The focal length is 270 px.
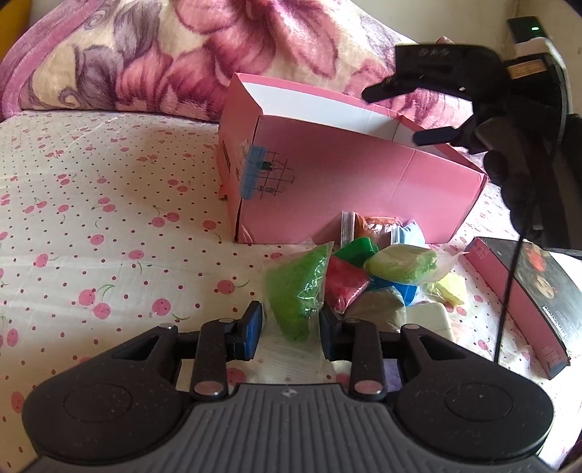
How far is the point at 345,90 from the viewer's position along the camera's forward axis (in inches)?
16.88

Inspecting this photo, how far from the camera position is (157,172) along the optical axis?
27.5 cm

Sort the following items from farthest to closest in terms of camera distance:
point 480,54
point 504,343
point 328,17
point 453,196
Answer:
1. point 328,17
2. point 453,196
3. point 504,343
4. point 480,54

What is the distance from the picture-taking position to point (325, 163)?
190 millimetres

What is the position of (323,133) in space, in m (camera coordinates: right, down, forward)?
(0.024, -0.074, 0.174)

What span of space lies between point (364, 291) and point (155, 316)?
0.140 meters

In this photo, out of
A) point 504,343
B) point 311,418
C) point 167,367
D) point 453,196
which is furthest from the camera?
point 453,196

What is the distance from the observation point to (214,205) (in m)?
0.255

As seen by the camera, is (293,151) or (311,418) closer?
(311,418)

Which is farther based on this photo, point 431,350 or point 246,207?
point 246,207

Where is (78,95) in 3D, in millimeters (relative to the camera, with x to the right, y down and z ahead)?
(-417, -291, 357)

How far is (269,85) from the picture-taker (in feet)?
1.033

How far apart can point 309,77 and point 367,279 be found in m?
0.387

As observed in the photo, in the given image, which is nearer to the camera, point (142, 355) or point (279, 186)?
point (142, 355)

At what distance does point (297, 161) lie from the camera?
0.184 metres

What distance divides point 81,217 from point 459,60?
0.323 metres

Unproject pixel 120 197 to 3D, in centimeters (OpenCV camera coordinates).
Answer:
(-16.3, -4.5, 22.6)

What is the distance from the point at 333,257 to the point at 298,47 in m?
0.390

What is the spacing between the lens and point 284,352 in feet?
0.498

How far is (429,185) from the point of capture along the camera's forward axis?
23.4 cm

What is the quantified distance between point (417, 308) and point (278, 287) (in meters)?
0.102

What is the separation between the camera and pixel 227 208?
0.829 feet
